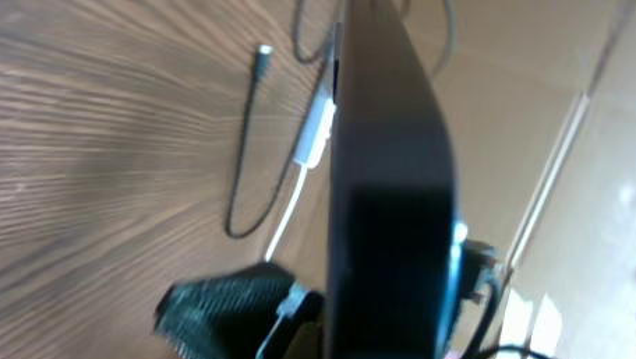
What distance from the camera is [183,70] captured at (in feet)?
0.922

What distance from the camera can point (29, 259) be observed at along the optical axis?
21.2 cm

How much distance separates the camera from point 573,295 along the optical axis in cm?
91.3

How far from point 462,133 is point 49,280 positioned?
838 mm

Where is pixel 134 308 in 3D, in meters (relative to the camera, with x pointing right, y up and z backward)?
(-0.134, -0.094, -0.334)

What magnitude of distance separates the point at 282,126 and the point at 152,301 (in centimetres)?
24.4

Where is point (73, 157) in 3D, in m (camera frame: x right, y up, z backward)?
(-0.114, 0.010, -0.216)

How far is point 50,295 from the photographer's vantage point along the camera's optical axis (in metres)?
0.237

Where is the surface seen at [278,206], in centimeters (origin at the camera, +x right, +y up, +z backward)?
(-5.6, -3.8, -65.1)

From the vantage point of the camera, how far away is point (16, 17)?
0.532ft

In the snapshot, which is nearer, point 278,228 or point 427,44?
point 278,228

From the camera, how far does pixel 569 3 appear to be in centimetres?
86.9

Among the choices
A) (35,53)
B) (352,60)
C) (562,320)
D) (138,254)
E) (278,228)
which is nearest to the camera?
(352,60)

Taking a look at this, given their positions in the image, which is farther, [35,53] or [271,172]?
[271,172]

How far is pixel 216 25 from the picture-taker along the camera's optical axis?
0.978 ft

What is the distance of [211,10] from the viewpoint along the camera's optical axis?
0.285 meters

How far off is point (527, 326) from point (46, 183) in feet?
3.207

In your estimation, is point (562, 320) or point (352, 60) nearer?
point (352, 60)

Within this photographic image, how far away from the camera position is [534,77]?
89.3cm

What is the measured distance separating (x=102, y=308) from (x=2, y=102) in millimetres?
165

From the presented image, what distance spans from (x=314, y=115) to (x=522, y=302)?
64.1 centimetres

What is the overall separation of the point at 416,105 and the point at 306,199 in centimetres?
76.5

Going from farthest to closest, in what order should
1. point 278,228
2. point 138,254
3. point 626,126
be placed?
point 626,126
point 278,228
point 138,254
